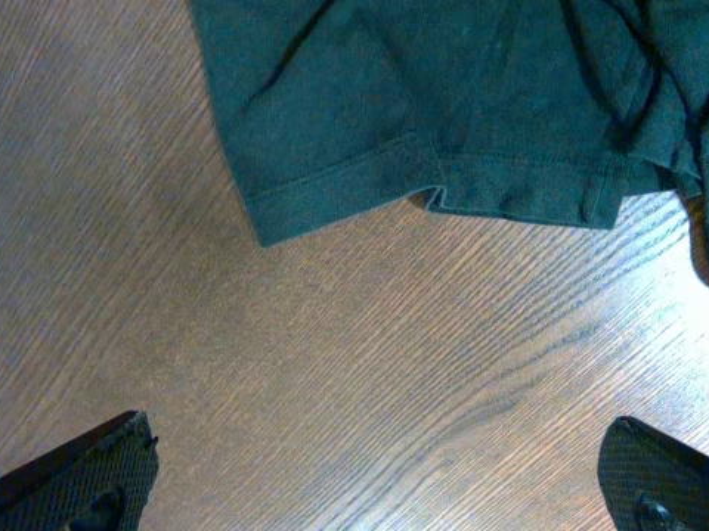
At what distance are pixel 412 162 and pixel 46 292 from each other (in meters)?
0.201

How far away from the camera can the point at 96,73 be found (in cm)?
22.4

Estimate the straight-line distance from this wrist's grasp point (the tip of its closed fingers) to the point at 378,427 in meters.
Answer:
0.152

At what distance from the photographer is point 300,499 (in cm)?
25.6

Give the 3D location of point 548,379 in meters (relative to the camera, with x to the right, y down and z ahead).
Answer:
(0.091, 0.053, 0.220)

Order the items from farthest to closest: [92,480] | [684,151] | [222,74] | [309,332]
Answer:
[309,332], [222,74], [684,151], [92,480]

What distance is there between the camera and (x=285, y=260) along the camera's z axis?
22.8 centimetres

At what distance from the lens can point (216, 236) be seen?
232mm

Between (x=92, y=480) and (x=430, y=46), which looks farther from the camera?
(x=430, y=46)

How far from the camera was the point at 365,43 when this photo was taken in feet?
0.636

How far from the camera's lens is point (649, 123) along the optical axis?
177 millimetres

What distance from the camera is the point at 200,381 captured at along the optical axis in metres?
0.250

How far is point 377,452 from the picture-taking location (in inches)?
9.55

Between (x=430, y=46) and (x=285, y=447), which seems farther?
(x=285, y=447)

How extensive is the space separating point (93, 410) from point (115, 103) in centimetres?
16.2

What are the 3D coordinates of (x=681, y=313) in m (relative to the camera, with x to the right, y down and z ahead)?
(0.145, 0.021, 0.204)

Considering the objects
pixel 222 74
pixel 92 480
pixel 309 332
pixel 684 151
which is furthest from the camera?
pixel 309 332

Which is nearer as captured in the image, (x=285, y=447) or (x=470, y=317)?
(x=470, y=317)

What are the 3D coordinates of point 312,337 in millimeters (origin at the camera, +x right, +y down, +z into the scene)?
(-20, 35, 235)

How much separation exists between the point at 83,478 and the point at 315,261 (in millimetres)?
157

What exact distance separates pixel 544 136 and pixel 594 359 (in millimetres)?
103

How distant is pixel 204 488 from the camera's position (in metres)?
0.265

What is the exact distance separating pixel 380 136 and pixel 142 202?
0.120m

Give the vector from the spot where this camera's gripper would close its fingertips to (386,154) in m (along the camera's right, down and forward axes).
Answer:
(0.009, -0.081, 0.106)

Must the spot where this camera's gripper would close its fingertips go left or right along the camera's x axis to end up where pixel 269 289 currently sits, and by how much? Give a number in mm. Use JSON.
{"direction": "left", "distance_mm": 45}

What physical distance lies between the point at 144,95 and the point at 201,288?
93mm

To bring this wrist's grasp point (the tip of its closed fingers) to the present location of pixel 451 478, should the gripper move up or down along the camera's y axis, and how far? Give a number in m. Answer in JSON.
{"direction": "down", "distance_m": 0.073}
